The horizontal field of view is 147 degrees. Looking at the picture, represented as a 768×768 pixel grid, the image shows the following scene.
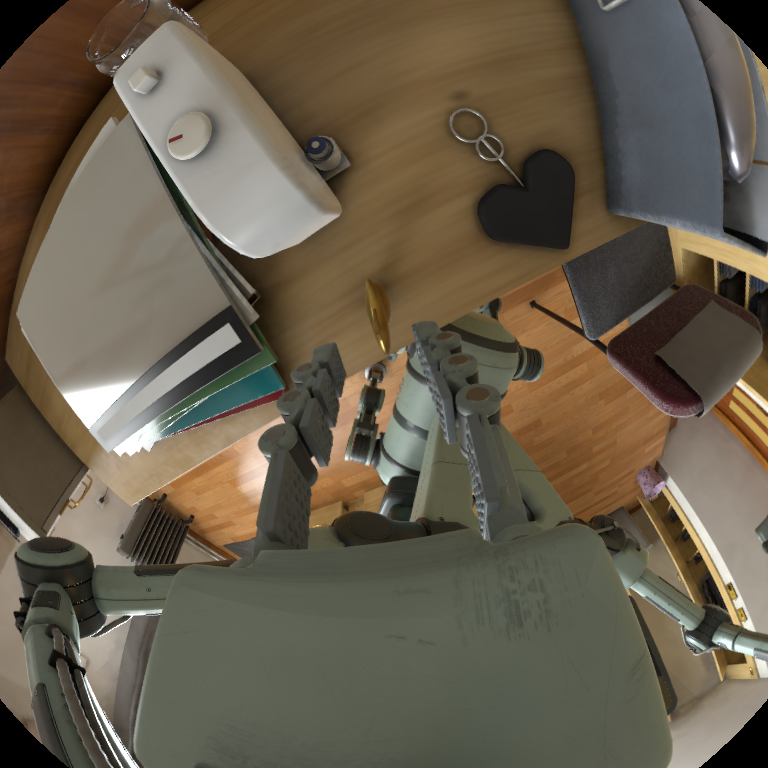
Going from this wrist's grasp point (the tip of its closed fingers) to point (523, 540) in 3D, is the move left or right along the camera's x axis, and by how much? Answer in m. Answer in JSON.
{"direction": "right", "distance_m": 0.024}

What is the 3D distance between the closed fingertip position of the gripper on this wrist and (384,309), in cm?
7.6

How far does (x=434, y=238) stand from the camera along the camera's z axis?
242 mm

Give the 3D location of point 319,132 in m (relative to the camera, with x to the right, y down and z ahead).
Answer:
(-0.055, -0.213, 0.187)

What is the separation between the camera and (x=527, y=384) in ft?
4.36

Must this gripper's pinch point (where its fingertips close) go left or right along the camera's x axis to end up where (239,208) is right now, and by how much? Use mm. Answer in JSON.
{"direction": "left", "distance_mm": 65}

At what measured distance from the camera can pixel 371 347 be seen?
297 mm

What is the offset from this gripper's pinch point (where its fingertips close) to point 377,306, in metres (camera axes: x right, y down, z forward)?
(-0.001, -0.042, 0.043)

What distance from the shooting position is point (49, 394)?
1.030 feet

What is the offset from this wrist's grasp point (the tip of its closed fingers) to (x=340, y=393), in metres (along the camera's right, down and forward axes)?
(-0.020, 0.014, 0.003)

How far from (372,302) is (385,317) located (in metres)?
0.02

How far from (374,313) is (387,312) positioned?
1.12 inches

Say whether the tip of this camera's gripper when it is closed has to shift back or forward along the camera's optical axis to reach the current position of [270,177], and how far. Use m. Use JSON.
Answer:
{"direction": "back", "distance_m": 0.044}

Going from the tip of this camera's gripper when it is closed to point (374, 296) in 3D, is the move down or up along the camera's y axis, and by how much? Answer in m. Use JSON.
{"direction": "up", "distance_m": 0.048}

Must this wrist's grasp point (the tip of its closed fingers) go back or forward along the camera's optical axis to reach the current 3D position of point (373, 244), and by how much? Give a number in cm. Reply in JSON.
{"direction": "forward", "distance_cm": 9.4}

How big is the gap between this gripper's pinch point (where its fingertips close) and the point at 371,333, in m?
0.15

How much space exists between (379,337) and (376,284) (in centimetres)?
6.2

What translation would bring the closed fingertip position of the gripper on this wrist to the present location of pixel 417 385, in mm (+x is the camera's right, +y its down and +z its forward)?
(78, 12, 516)

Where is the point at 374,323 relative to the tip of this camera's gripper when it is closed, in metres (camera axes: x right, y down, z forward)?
(-0.004, -0.031, 0.047)

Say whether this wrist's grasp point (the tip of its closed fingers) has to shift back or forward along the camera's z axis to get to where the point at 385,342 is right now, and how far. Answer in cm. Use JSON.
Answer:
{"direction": "forward", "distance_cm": 5.6}
